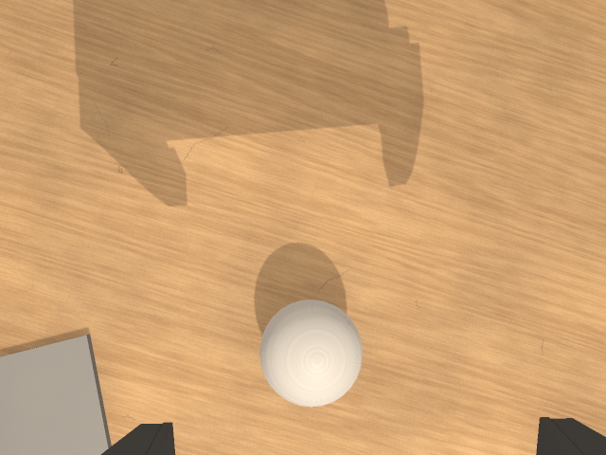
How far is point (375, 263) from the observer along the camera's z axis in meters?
0.188

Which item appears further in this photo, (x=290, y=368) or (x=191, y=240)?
(x=191, y=240)

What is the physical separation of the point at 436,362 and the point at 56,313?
16.6 cm

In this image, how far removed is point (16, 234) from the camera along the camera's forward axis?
0.175 m

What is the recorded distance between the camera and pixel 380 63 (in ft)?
0.656

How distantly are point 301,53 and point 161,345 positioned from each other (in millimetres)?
148

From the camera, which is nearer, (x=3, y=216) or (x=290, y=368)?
(x=290, y=368)

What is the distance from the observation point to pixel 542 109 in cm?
20.5

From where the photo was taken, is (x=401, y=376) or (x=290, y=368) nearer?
(x=290, y=368)

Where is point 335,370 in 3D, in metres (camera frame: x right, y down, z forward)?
(0.011, 0.049, 0.143)

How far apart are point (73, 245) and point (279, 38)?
133 millimetres

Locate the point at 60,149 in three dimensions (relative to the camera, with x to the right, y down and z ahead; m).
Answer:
(-0.107, -0.034, 0.181)

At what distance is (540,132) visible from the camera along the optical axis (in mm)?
203

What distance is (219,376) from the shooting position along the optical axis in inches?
6.91

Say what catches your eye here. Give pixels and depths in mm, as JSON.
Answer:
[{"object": "tile", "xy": [52, 401], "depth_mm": 165}, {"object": "ball", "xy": [311, 353], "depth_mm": 141}]

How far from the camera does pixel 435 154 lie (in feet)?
0.645

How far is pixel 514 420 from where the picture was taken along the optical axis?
0.185 m

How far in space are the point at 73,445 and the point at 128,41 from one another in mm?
175
